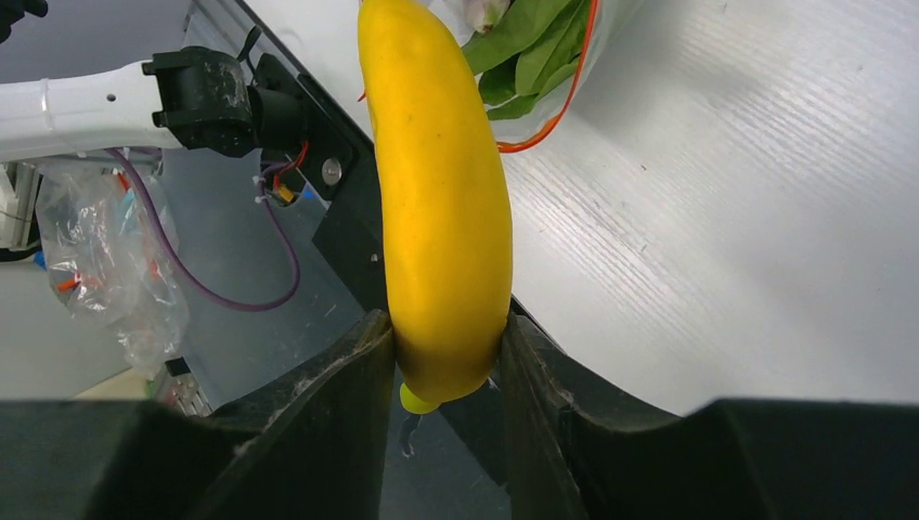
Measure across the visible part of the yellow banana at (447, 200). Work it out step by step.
Real size ≈ 3.5 cm
Endpoints: (382, 208), (507, 193)
Apparent size = √((507 - 382)² + (208 - 193)²) = 126 px
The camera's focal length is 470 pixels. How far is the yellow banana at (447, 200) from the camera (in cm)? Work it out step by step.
Distance from the camera = focal length · real size / apparent size = 470 · 3.5 / 126 = 13.1 cm
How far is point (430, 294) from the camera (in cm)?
12.1
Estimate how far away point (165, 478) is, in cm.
3.4
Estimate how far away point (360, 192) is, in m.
0.49
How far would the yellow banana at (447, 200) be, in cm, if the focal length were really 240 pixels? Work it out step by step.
Distance from the camera = focal length · real size / apparent size = 240 · 3.5 / 126 = 6.7 cm
